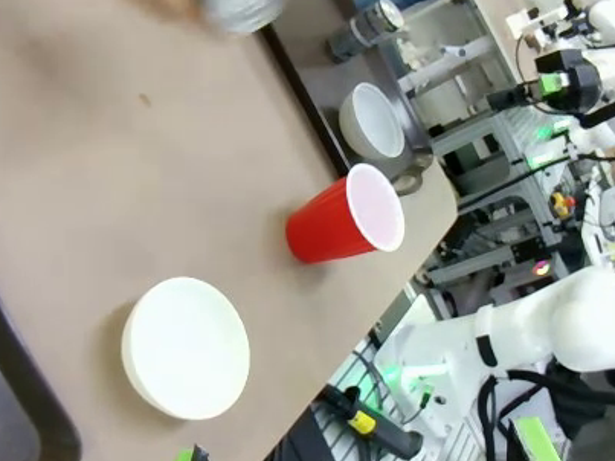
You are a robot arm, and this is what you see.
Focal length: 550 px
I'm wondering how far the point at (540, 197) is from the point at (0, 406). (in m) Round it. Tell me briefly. About 2.1 metres.
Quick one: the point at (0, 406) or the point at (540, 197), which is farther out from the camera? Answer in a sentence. The point at (540, 197) is more distant.
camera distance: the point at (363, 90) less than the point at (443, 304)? yes
